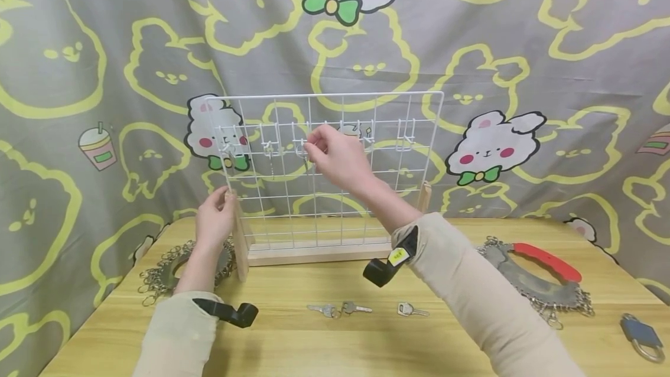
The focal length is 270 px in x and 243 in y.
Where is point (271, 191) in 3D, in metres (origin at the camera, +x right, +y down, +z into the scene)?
(-0.154, 0.008, 0.661)

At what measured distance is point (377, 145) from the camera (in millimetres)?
610

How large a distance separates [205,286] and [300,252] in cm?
23.1

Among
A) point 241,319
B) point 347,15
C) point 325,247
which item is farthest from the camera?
point 325,247

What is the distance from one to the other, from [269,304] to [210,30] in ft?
1.73

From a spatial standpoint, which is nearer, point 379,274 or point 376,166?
point 379,274

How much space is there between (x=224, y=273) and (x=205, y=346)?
23.4 cm

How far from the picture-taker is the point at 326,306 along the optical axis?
0.49 metres

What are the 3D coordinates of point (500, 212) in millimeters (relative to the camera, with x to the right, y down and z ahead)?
(420, 68, 703)

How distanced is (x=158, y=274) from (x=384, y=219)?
478 millimetres

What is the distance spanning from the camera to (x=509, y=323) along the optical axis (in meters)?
0.24

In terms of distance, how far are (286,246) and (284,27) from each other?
1.521 feet

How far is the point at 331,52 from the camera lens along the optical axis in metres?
0.50

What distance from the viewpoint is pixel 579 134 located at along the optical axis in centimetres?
55.7

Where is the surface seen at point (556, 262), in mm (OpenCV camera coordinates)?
(437, 161, 550)

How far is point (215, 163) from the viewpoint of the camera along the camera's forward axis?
0.64m

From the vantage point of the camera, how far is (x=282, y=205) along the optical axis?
2.351ft

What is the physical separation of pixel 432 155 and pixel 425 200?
0.15m

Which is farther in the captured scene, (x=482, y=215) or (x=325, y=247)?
(x=482, y=215)

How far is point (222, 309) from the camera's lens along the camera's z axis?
347 mm

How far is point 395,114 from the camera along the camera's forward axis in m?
0.56

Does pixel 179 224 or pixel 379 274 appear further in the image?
pixel 179 224

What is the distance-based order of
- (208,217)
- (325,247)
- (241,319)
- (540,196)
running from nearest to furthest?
(241,319) → (208,217) → (325,247) → (540,196)
